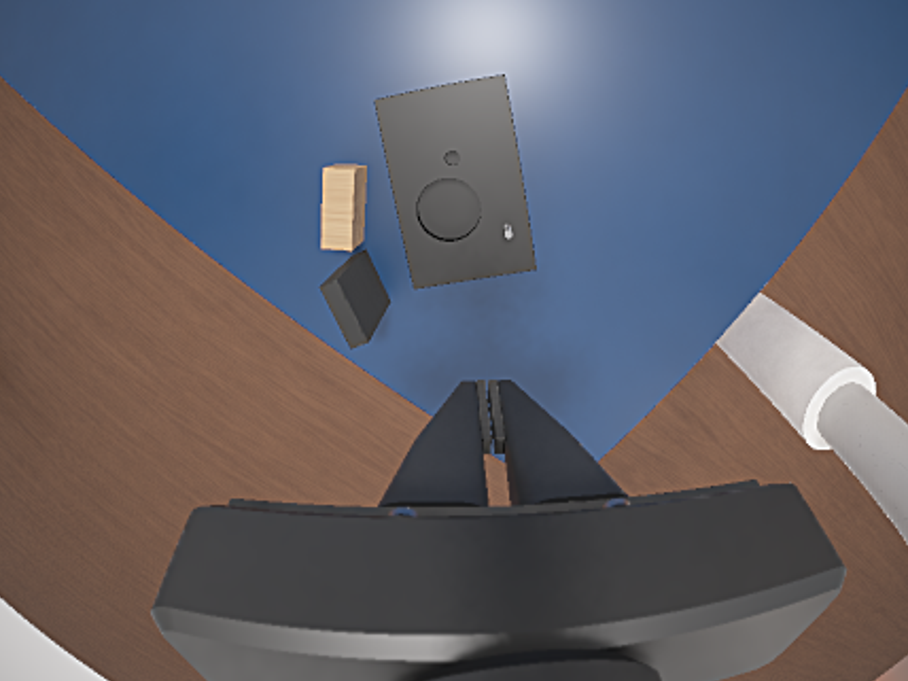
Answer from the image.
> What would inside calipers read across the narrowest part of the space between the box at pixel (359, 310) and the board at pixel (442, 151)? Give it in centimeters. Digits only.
2.3
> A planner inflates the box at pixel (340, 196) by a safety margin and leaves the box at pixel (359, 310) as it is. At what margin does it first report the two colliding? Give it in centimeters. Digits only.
0.7
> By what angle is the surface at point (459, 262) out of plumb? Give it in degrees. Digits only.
90
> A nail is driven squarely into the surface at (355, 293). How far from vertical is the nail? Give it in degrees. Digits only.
89
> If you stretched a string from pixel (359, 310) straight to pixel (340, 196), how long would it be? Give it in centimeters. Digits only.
7.5
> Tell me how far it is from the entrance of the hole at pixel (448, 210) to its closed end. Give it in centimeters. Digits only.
0.9
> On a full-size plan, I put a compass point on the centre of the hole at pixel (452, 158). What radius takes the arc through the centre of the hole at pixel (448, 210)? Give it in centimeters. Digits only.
3.5
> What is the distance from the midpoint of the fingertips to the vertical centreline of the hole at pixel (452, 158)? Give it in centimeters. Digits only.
5.1
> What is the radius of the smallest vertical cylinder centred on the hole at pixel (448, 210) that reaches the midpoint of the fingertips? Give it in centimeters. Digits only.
2.8
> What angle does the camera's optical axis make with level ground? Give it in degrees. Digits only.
66
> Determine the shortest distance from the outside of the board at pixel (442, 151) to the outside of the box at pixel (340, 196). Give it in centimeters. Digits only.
1.7
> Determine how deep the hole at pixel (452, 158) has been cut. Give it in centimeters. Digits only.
0.8
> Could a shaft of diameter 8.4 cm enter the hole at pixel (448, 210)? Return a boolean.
False
